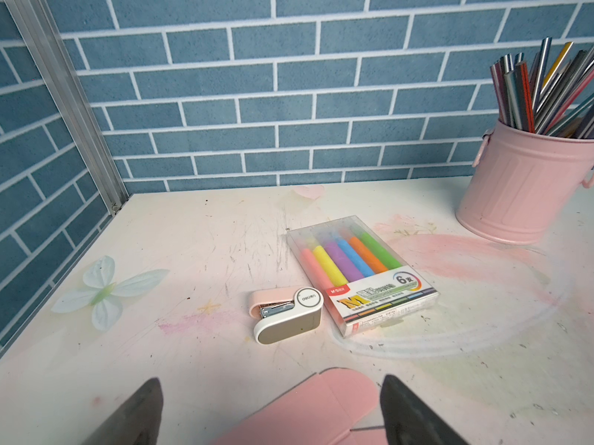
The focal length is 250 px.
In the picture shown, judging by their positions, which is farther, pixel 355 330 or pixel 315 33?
pixel 315 33

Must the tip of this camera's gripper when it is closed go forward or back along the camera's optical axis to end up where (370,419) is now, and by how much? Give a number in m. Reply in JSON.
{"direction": "forward", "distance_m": 0.084}

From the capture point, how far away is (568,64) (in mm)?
319

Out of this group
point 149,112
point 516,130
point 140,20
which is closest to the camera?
point 516,130

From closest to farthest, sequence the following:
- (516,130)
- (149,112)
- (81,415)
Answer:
(81,415), (516,130), (149,112)

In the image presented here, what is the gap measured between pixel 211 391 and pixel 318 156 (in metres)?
0.394

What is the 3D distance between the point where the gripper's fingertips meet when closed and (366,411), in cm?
12.7

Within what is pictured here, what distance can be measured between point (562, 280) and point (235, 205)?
402 mm

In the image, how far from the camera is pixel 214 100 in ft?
1.345

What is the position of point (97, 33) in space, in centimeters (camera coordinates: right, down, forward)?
(-28.6, -25.2, 34.8)

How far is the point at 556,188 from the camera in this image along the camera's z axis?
0.295 metres

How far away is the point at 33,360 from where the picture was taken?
193mm

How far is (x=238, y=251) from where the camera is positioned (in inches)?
12.41

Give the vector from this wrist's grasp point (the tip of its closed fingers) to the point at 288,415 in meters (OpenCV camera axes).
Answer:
(0.005, 0.072, 0.082)

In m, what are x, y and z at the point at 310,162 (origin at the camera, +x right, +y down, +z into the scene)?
(0.022, -0.103, 0.484)

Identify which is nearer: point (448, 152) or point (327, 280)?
point (327, 280)

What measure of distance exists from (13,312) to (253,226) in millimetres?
311

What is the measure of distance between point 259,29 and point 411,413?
0.437 meters

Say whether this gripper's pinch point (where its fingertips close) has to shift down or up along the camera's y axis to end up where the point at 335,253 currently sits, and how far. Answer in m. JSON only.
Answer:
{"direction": "up", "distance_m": 0.024}

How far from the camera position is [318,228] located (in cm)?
32.6

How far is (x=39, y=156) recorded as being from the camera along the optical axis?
31.9 centimetres

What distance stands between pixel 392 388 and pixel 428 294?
186 mm

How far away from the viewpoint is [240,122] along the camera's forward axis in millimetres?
431

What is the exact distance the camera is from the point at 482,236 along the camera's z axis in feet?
1.129

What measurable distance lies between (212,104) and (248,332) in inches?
13.69

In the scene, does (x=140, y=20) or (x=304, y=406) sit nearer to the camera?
(x=304, y=406)

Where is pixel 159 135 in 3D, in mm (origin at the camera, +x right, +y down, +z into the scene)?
(-244, -142, 427)
